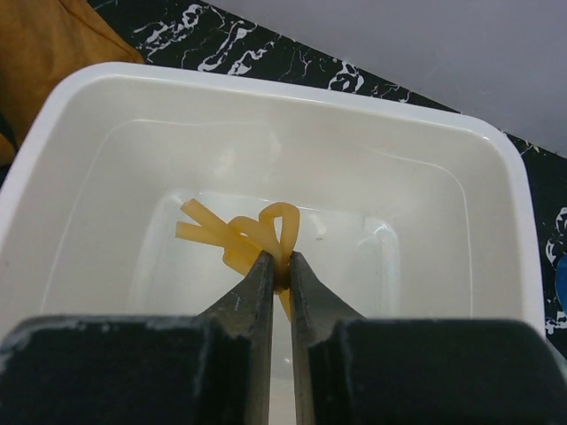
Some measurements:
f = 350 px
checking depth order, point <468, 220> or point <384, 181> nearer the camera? point <468, 220>
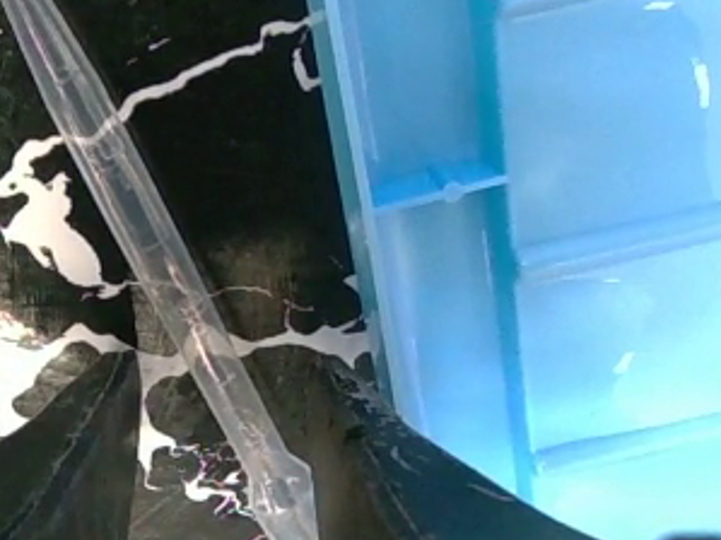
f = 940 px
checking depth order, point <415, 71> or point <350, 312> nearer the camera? point <415, 71>
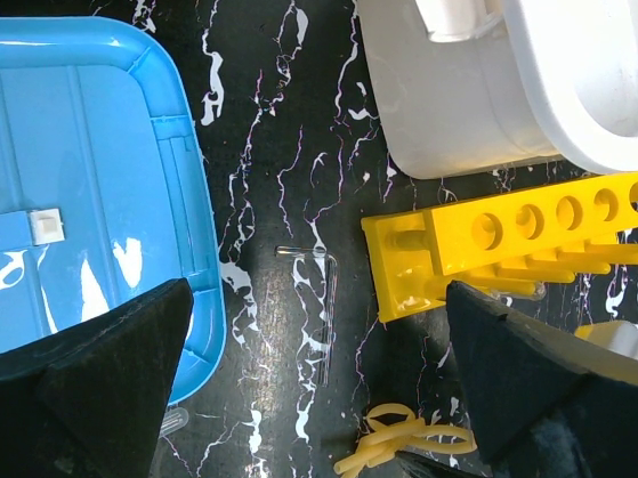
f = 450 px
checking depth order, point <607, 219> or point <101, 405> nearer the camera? point <101, 405>
